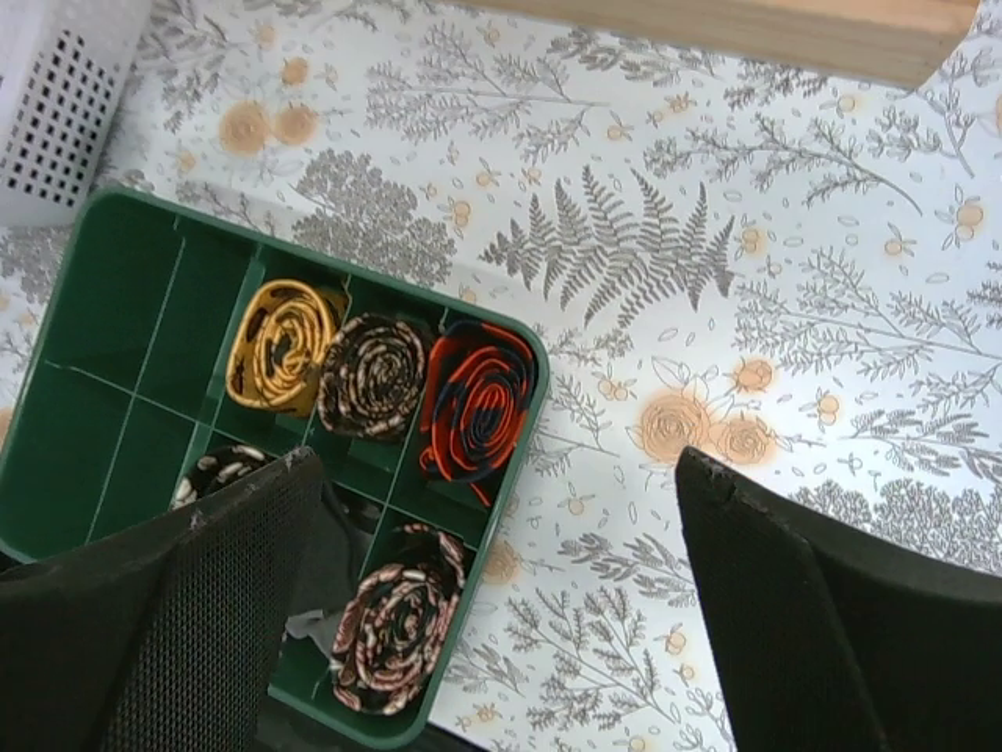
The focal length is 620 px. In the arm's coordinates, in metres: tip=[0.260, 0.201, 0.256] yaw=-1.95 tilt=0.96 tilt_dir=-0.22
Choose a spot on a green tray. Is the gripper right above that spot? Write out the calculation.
Green tray: pixel (173, 285)
Spot straight below the gripper: (587, 438)
Error right in the picture ≈ -0.247 m
Error up in the picture ≈ 0.092 m
Picture right, in the arm's axes = (cos(yaw), sin(yaw)) = (cos(-1.95), sin(-1.95)) = (-0.370, -0.929)
Picture up, in the arm's axes = (-sin(yaw), cos(yaw)) = (0.929, -0.370)
Move = error right * picture right + error up * picture up = -0.247 * (-0.370, -0.929) + 0.092 * (0.929, -0.370) = (0.177, 0.195) m
Target = tip + move = (0.260, 0.201) + (0.177, 0.195) = (0.437, 0.396) m
Distance to move = sqrt(0.177^2 + 0.195^2) = 0.263 m
Lined up (within 0.02 m)? 0.263 >= 0.02, so no
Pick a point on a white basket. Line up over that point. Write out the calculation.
White basket: pixel (68, 50)
Spot straight below the gripper: (587, 438)
Error right in the picture ≈ -0.323 m
Error up in the picture ≈ 0.246 m
Picture right, in the arm's axes = (cos(yaw), sin(yaw)) = (cos(-1.95), sin(-1.95)) = (-0.370, -0.929)
Picture up, in the arm's axes = (-sin(yaw), cos(yaw)) = (0.929, -0.370)
Move = error right * picture right + error up * picture up = -0.323 * (-0.370, -0.929) + 0.246 * (0.929, -0.370) = (0.348, 0.209) m
Target = tip + move = (0.260, 0.201) + (0.348, 0.209) = (0.608, 0.410) m
Distance to move = sqrt(0.348^2 + 0.209^2) = 0.406 m
Lined up already (within 0.02 m)? 0.406 >= 0.02, so no
